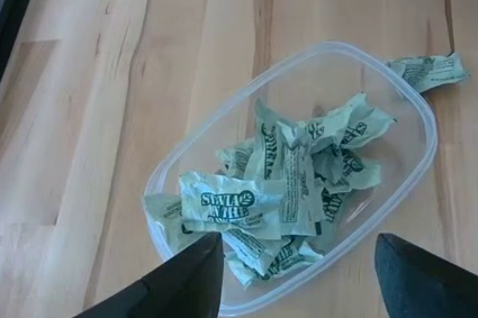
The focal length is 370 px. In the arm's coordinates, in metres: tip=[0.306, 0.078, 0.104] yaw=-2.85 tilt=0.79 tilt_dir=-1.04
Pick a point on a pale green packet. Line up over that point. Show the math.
Pale green packet: pixel (227, 203)
Going straight down, the gripper lands at: (329, 292)
Offset right in the image ≈ -0.042 m
Offset up in the image ≈ 0.035 m
Image right, in the arm's axes = (cos(yaw), sin(yaw)) = (cos(-2.85), sin(-2.85)) = (-0.958, -0.287)
Image up, in the arm's axes = (-sin(yaw), cos(yaw)) = (0.287, -0.958)
Move = offset right × image right + offset up × image up = -0.042 × (-0.958, -0.287) + 0.035 × (0.287, -0.958) = (0.050, -0.021) m
Target = tip + move = (0.306, 0.078) + (0.050, -0.021) = (0.356, 0.057) m
Length of the move = √(0.050² + (-0.021)²) = 0.054 m
Lined up to begin with (within 0.02 m)? 0.054 ≥ 0.02, so no
